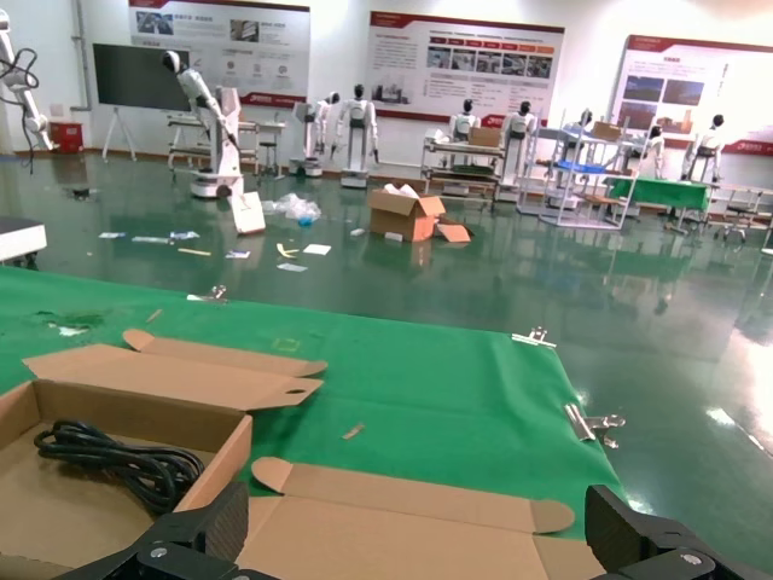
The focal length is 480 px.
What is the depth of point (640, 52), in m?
5.817
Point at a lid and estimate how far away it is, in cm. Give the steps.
Position in the image: (400, 489)
Edges: (268, 476), (573, 521)
Size in the image = sqrt((573 - 268)^2 + (521 - 476)^2) = 308 px
Real size ≈ 28.4 cm
Distance = focal length * real size / size in the image = 480 * 28.4 / 308 = 44.3 cm
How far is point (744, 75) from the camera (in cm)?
569.6
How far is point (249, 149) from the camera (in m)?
6.230
